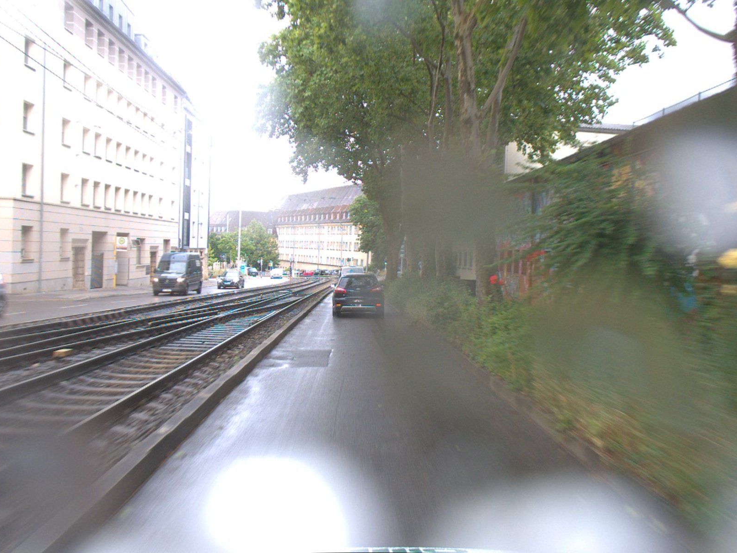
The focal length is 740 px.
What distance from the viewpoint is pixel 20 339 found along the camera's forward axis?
571 inches

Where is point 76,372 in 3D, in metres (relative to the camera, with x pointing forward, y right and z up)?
(10.54, -4.12, -1.30)

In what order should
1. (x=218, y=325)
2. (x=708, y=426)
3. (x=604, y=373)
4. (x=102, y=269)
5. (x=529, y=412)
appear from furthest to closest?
(x=102, y=269)
(x=218, y=325)
(x=529, y=412)
(x=604, y=373)
(x=708, y=426)

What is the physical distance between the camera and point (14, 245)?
3532cm

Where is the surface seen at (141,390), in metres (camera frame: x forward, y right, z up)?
(8.89, -2.71, -1.30)

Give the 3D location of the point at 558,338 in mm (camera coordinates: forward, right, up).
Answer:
(8196, 2097, -650)

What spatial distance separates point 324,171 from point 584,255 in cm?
5360

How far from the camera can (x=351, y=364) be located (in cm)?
1187

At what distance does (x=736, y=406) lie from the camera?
4.27 m

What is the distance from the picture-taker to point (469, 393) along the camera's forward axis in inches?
363

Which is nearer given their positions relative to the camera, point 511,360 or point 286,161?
point 511,360

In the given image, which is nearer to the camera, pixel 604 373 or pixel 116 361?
pixel 604 373

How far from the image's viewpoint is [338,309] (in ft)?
81.6

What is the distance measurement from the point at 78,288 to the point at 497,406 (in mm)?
41185

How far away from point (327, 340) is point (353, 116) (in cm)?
3392

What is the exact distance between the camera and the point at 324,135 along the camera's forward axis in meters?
47.1

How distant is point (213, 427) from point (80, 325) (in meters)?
13.4

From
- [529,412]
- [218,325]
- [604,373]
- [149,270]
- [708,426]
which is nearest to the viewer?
[708,426]

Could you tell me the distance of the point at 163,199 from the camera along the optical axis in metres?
62.9

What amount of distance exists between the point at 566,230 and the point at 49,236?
3588 centimetres

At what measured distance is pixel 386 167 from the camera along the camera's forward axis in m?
59.3

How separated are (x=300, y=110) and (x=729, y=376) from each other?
28976mm

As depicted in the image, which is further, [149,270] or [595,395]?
[149,270]
